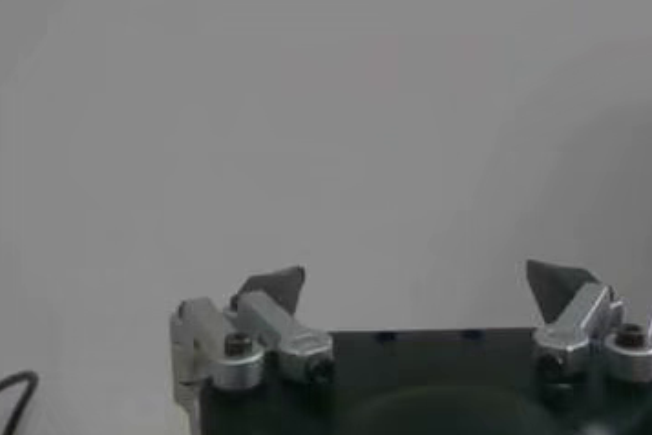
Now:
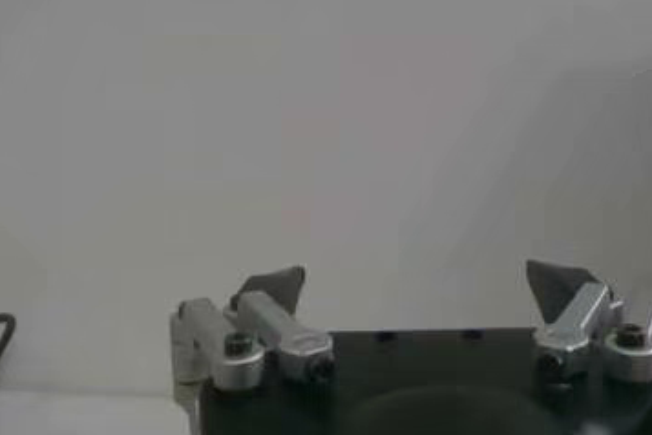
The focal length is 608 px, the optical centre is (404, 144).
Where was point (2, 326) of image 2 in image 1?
[24, 384]
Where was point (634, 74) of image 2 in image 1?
out of view
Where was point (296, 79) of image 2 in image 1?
[318, 130]
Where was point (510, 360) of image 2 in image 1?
on the gripper
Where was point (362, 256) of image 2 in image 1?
[385, 310]
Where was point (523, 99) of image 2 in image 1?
[550, 146]
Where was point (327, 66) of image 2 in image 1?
[349, 117]
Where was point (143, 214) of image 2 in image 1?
[165, 269]
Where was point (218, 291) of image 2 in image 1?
hidden
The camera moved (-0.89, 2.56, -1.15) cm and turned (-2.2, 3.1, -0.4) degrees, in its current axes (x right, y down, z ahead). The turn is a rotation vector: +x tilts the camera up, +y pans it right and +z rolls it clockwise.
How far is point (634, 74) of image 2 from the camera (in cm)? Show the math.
In image 1: out of view, so can't triangulate
Depth ≈ 65.8 cm
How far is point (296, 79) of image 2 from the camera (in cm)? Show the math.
In image 1: (318, 130)
Lens distortion: small
With the camera's turn undone = (318, 130) rotated by (2.2, -3.1, 0.4) degrees = (284, 106)
Parallax in y = 106 - 79 = 27 px
Pixels from centre = 106 - 144 = -38 px
Depth = (focal length * move down - pixels from centre * move ahead) / parallax = (608 * 2.56 - (-38) * (-1.15)) / 27 = (1556.48 - 43.7) / 27 = 1512.78 / 27 = 56.0 cm
